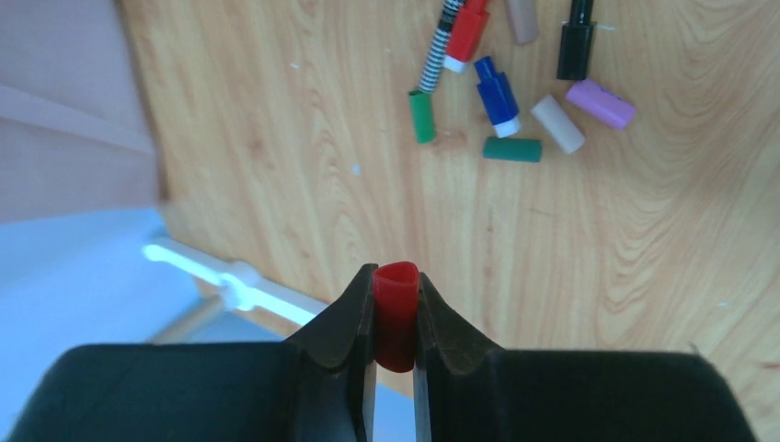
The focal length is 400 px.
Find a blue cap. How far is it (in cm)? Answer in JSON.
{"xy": [494, 87], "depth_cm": 20.0}
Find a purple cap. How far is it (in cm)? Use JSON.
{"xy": [589, 96], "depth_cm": 18.1}
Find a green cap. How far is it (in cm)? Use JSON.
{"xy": [420, 106], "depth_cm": 23.1}
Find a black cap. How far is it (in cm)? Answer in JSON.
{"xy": [578, 29], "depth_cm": 16.8}
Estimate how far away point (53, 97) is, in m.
0.338
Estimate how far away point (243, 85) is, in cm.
30.9
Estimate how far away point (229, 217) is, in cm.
43.6
